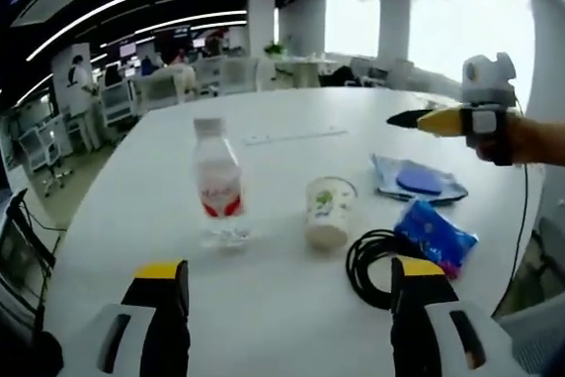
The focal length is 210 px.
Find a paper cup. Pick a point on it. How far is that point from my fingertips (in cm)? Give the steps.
Where the fingertips would meet: pixel (278, 253), depth ≈ 12.4 cm
Paper cup: pixel (332, 196), depth ≈ 26.6 cm
Forward = object depth − fingertip depth = 26.6 − 12.4 = 14.2 cm
Right of the fingertips ≈ 6.7 cm
Down from the fingertips ≈ -2.0 cm
Distance = √(forward² + right² + down²) = √(14.2² + 6.7² + (-2.0)²) = 15.8 cm
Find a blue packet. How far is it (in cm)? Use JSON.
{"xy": [445, 244], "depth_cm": 22.4}
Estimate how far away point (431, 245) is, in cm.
23.6
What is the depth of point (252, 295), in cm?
21.3
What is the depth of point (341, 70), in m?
2.417
